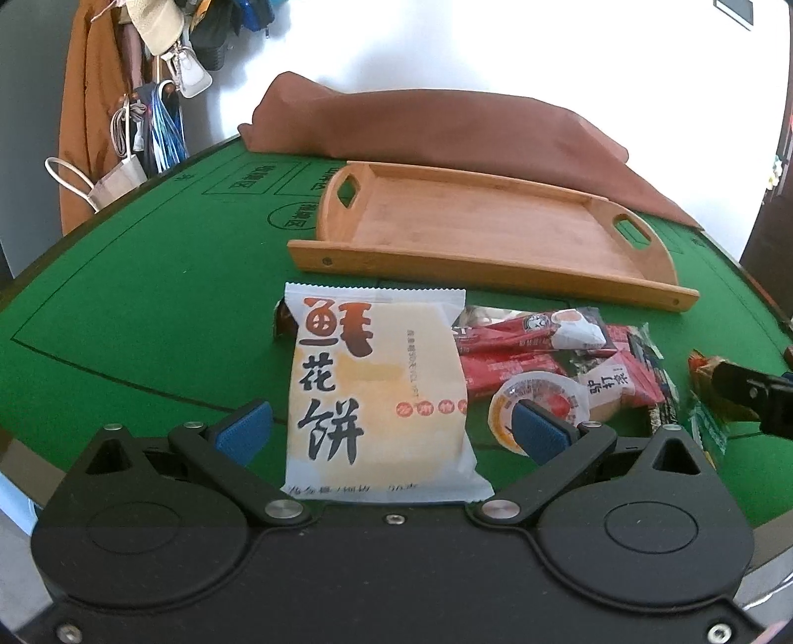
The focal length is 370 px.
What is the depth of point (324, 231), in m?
0.292
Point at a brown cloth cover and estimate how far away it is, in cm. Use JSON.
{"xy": [519, 137], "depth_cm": 57.8}
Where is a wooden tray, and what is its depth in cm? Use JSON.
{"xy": [411, 222], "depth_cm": 36.4}
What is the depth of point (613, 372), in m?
0.183
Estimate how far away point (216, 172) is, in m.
0.526
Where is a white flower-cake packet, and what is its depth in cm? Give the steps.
Location: (378, 401)
Endpoints: (289, 392), (466, 394)
Size in the image = √((466 − 289)² + (394 − 392)²) = 177 px
Physical size ≈ 8.0 cm
Depth = focal length × physical size / size in the image = 370 × 8.0 / 177 = 16.7 cm
